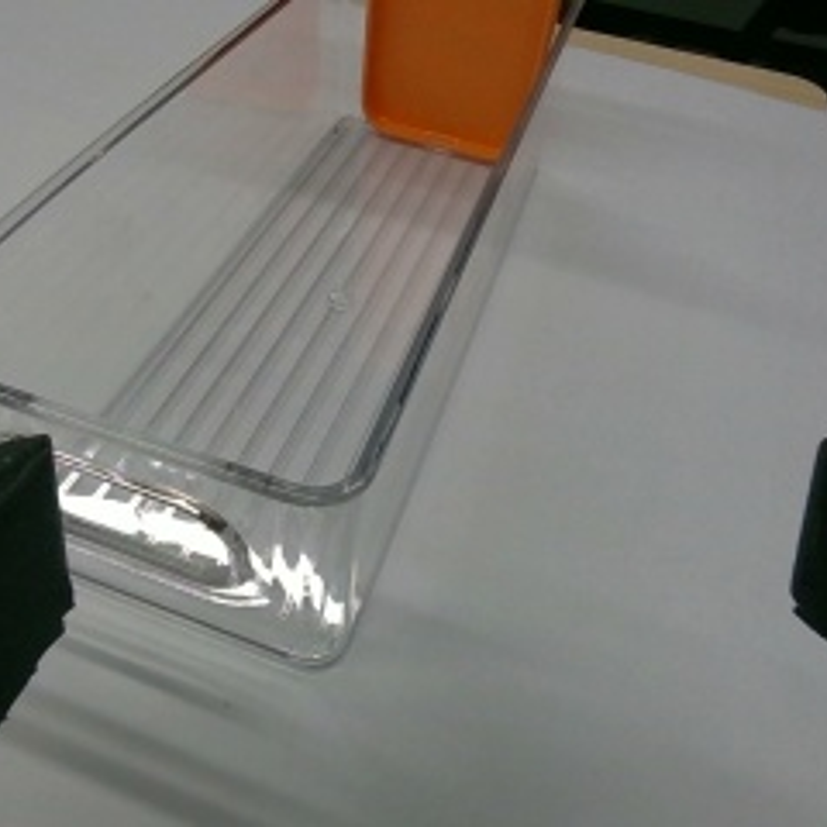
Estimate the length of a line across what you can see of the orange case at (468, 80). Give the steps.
Real size ≈ 7.4 cm
Edge pixels: (363, 80), (535, 80)
Apparent size = 535 − 363 = 172 px
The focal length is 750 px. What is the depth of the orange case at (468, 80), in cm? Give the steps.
Depth = focal length × real size / apparent size = 750 × 7.4 / 172 = 32.3 cm
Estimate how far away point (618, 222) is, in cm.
30.7
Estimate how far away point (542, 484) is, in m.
0.22
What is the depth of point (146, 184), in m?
0.21
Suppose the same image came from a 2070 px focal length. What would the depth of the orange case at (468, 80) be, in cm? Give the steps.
Depth = focal length × real size / apparent size = 2070 × 7.4 / 172 = 89.1 cm
